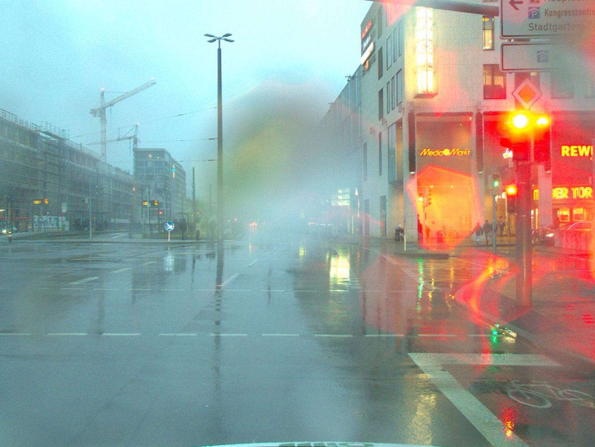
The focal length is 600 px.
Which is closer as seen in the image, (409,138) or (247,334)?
(247,334)

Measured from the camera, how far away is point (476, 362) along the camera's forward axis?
6.56m

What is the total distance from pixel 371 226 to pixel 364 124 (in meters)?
11.2

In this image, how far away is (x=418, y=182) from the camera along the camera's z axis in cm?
4903

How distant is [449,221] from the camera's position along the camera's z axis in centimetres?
5149

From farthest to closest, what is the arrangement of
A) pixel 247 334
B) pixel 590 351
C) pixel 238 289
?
pixel 238 289, pixel 247 334, pixel 590 351

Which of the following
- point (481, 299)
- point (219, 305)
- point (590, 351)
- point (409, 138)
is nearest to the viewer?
point (590, 351)

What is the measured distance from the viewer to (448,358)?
688 cm

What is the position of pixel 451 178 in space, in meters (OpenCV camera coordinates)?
(12.47, -3.50, 48.65)

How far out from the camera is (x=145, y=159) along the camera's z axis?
38699mm

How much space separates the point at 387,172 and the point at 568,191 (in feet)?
50.5

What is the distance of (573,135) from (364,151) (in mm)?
20263

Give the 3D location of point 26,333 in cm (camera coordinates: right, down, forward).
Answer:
(-355, 137, 786)

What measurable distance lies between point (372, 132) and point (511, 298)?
45.8m

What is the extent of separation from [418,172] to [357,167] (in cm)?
906

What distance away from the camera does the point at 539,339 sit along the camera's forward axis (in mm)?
7893

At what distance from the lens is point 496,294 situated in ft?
40.2

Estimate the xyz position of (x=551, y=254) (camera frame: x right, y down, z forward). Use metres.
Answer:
(10.06, 1.17, 23.83)

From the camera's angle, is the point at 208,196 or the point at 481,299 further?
the point at 208,196

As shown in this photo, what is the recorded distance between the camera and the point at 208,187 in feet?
130

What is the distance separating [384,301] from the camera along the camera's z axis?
53.0 meters

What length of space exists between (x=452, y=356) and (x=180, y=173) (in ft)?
112
